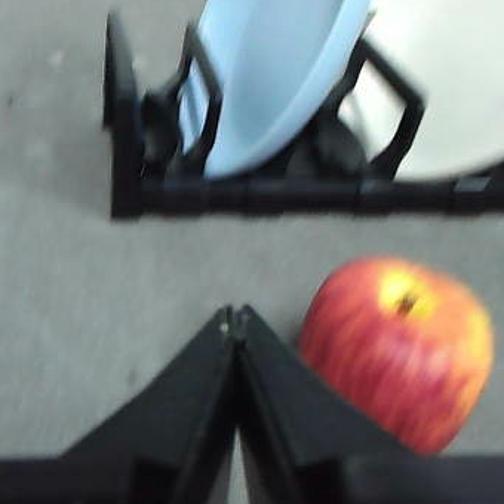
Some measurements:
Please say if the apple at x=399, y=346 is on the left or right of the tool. right
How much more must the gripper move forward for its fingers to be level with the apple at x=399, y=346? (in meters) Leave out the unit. 0.092
